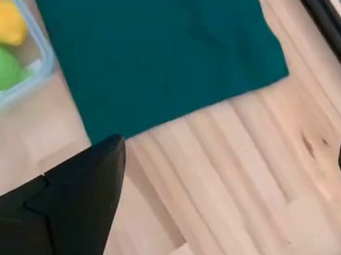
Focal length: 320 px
Does the extended centerline of the gripper come within 2 inches of the dark green cloth seen at x=143, y=24? Write 1 for yes and 0 for no. -> 0
Given the gripper's current pointing direction, how far ahead of the fingertips is the dark green cloth seen at x=143, y=24, in inches? Leave out the unit. -> 10.2
